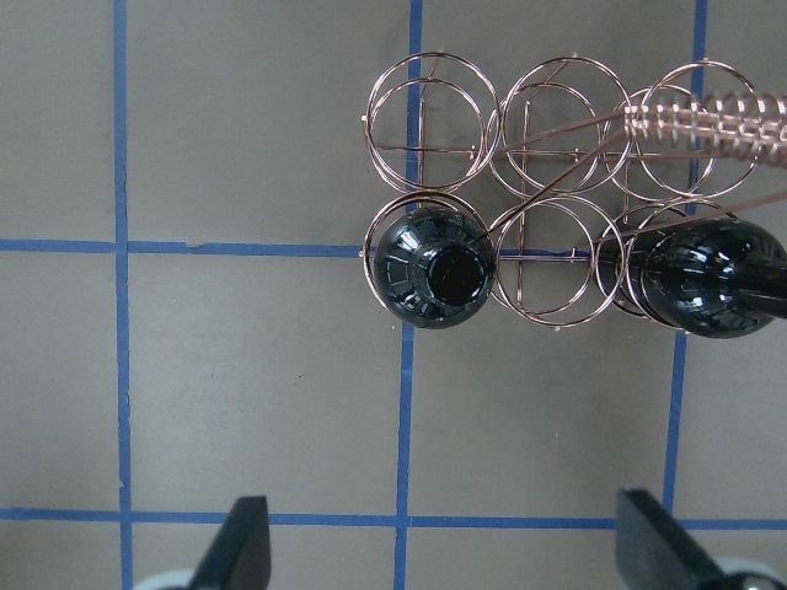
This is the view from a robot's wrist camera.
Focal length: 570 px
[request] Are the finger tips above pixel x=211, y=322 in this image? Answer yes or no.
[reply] No
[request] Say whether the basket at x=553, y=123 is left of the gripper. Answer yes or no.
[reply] No
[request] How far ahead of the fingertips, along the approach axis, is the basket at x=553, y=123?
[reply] 33 centimetres
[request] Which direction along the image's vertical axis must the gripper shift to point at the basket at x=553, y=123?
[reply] Up
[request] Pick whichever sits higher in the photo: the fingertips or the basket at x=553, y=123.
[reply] The basket at x=553, y=123
